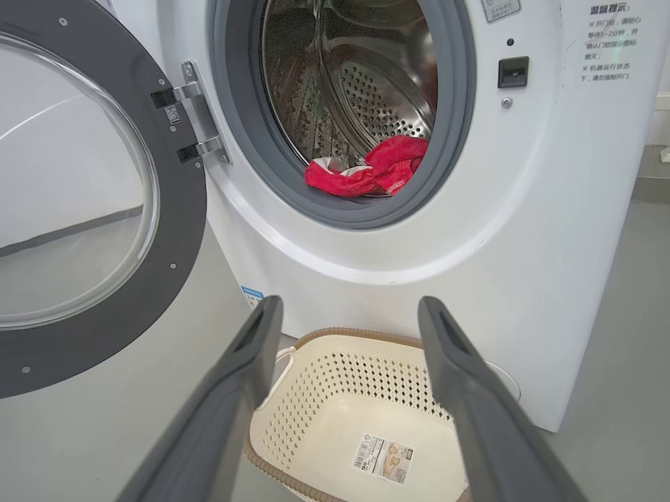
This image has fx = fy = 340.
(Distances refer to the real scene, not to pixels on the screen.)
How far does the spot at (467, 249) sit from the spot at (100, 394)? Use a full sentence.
The spot at (100, 394) and the spot at (467, 249) are 0.822 m apart.
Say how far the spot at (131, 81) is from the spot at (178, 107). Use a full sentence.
The distance separating the spot at (131, 81) and the spot at (178, 107) is roughly 0.060 m.
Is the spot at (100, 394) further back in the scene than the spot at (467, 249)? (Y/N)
Y
